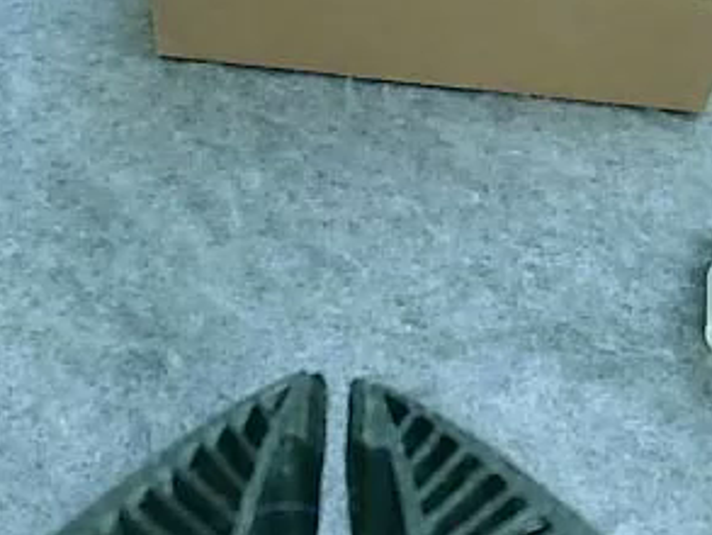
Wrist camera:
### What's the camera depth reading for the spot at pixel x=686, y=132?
29.2 centimetres

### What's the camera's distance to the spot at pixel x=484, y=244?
26.2 centimetres

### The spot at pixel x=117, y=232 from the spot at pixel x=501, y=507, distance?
17.2 centimetres

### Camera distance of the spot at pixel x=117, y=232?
25.8 centimetres

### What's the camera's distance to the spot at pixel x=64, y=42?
30.0 centimetres

